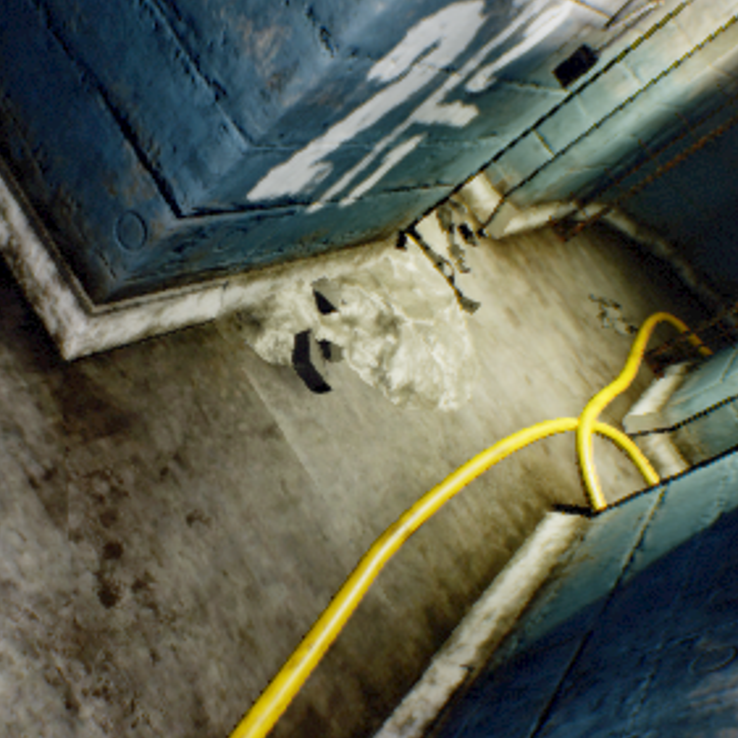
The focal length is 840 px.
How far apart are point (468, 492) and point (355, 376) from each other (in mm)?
774

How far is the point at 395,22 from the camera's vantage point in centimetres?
206

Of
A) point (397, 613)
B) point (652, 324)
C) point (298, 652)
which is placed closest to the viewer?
point (298, 652)

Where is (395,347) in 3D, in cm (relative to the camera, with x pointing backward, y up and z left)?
(-398, 9, -10)

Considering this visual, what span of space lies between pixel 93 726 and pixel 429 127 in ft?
7.23

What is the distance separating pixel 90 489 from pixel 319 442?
114 cm

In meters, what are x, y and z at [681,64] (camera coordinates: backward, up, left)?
(-5.43, 1.83, -1.83)

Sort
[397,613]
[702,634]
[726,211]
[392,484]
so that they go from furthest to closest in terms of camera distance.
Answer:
[726,211]
[392,484]
[397,613]
[702,634]

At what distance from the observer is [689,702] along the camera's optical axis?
2.04 meters

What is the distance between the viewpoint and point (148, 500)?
2.53 m

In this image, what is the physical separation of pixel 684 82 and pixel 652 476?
2.46 m

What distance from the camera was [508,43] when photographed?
108 inches

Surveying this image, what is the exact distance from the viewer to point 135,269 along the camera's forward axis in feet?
8.09

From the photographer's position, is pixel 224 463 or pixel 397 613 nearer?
pixel 224 463

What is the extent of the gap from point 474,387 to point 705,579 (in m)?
2.04

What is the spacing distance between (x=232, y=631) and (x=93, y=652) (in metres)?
0.50

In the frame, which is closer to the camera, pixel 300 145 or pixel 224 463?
pixel 300 145

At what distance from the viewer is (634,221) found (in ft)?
29.3

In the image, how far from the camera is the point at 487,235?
5.86 m

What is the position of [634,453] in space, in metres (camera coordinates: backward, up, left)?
(-5.70, -0.55, -1.66)

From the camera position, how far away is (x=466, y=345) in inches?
181

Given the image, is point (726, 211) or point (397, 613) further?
point (726, 211)

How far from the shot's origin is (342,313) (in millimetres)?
3908
